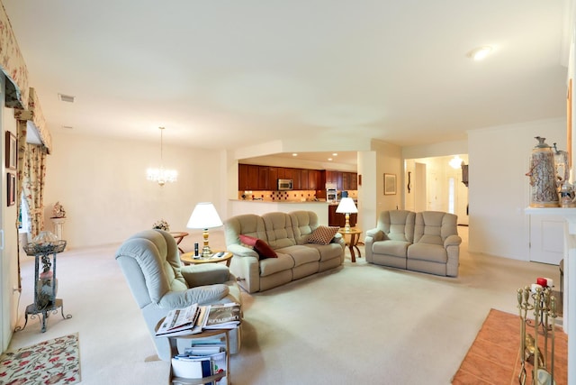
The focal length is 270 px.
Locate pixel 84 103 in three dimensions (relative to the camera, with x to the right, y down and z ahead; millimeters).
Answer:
(-2911, -1272, 3877)

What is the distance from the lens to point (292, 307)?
10.4 feet

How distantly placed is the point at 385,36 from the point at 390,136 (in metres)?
4.32

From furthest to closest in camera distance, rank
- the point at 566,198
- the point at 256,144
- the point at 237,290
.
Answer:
the point at 256,144 > the point at 237,290 > the point at 566,198

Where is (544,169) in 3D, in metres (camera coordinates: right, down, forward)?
(1.61, -0.14, 1.70)

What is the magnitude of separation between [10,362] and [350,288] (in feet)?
11.4

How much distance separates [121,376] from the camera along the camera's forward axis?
6.64ft

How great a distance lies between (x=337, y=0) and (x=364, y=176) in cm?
518

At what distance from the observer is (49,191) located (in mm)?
5922

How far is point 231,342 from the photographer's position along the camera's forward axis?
219 cm

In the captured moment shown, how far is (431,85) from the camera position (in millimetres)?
3201

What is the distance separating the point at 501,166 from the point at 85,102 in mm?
7251

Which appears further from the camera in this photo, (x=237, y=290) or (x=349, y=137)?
(x=349, y=137)

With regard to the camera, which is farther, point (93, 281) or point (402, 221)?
point (402, 221)

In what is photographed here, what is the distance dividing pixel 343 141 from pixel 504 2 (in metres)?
4.70

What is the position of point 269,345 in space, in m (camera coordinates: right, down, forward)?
(-0.16, 1.35, 2.39)

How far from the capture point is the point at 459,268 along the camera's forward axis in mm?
4680

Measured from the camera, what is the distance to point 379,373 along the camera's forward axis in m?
2.03

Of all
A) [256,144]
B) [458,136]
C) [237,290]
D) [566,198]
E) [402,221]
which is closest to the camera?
[566,198]

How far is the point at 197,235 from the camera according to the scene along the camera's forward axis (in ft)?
25.7

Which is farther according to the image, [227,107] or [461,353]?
[227,107]

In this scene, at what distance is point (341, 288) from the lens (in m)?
3.72

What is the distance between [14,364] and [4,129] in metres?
1.97
